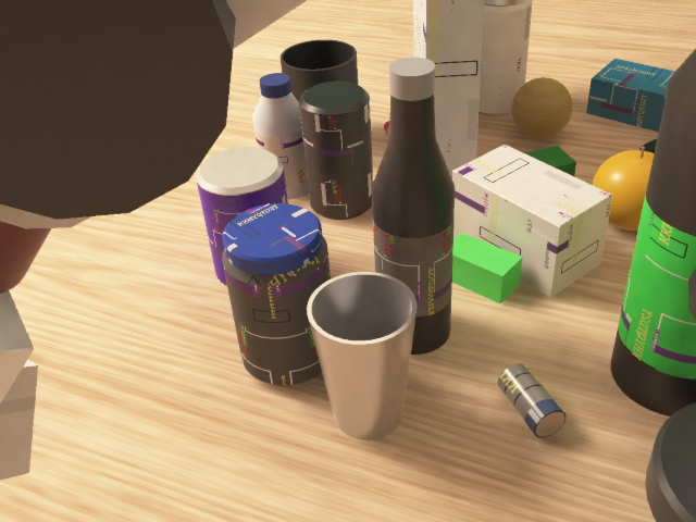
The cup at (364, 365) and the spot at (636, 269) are 0.196 m apart.
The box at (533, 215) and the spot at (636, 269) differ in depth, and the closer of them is the spot at (636, 269).
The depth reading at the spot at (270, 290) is 0.537 m.
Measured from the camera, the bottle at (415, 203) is 0.535 m away.
